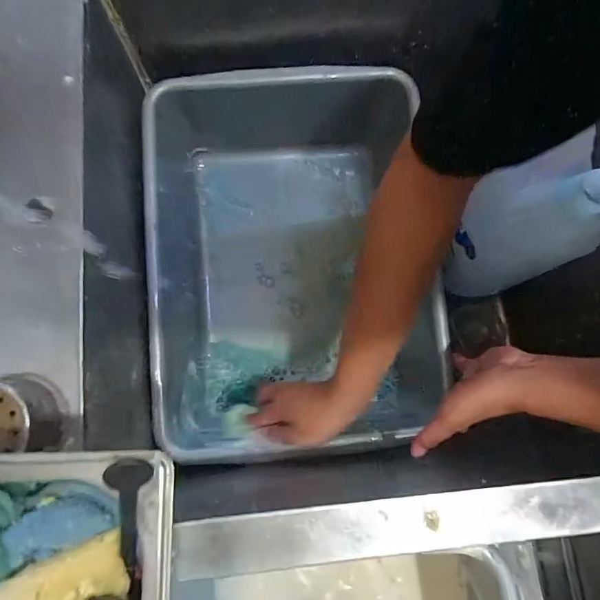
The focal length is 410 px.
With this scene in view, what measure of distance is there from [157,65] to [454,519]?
22.82 inches

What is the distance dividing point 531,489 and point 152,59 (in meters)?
0.595

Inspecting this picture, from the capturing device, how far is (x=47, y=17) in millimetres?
364

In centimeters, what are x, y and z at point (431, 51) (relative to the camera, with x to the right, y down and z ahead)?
(16.7, -31.6, 52.1)

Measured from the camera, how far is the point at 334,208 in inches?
24.68

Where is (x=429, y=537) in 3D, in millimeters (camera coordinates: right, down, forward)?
(93, 171, 295)

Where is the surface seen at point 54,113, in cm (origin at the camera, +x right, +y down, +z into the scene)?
(-22.0, -16.7, 36.5)

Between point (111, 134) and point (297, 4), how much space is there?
0.249 m

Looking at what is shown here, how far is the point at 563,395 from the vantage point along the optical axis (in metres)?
0.326

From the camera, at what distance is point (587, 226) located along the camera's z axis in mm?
357

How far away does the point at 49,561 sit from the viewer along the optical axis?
0.200 meters

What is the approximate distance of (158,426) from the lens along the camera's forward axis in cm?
45.2

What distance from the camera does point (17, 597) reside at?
0.185 m

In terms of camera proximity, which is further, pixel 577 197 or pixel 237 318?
pixel 237 318

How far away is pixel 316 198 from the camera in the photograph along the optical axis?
2.061 ft

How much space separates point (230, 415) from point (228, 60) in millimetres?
443

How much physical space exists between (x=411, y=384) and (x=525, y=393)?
0.163 meters

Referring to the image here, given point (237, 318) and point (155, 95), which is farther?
point (237, 318)

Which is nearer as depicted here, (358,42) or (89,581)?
(89,581)

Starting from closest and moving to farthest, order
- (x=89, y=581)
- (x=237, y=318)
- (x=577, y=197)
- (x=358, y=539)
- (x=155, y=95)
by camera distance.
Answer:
1. (x=89, y=581)
2. (x=358, y=539)
3. (x=577, y=197)
4. (x=155, y=95)
5. (x=237, y=318)

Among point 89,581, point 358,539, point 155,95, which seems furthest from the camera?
point 155,95

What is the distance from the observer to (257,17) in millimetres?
461

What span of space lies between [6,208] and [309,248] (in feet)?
1.248
